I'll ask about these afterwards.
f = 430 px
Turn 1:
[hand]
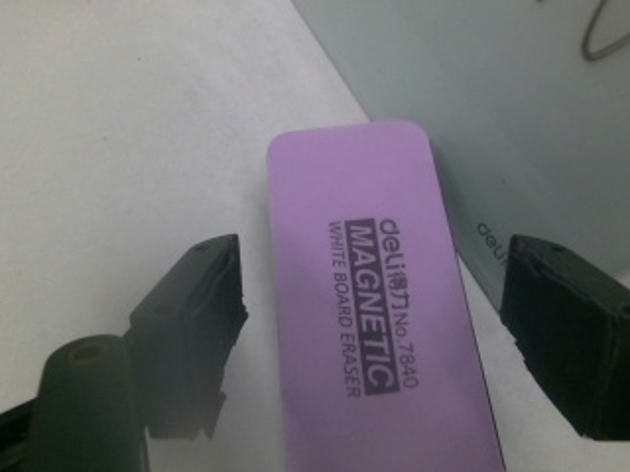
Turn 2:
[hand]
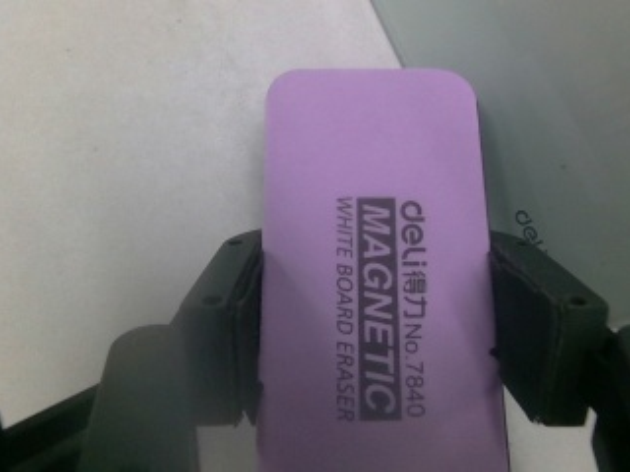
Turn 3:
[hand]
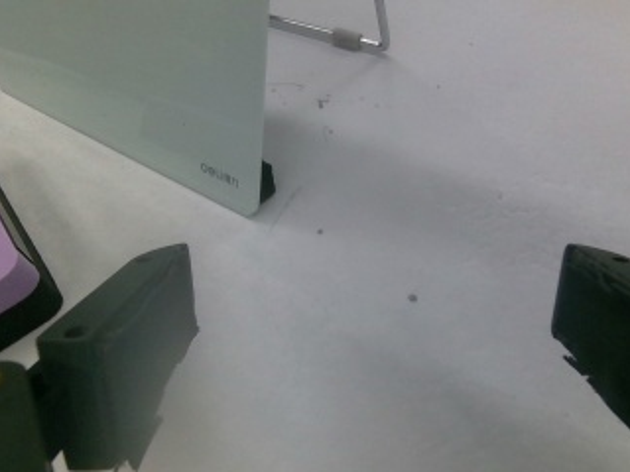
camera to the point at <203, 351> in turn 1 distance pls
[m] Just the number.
0.073

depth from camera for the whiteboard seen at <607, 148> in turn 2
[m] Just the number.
0.085

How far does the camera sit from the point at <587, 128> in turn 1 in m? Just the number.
0.098

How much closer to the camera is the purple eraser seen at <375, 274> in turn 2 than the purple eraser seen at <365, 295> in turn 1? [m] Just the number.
0.028

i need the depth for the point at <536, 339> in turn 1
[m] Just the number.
0.080

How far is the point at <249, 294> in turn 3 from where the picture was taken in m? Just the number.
0.160

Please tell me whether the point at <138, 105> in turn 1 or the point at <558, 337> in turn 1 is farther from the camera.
point at <138, 105> in turn 1

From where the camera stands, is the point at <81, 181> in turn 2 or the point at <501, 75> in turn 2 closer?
point at <501, 75> in turn 2

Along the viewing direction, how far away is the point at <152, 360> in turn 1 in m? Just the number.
0.068

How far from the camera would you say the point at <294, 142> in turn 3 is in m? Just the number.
0.214

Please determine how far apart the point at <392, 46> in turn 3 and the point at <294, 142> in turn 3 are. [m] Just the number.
0.104

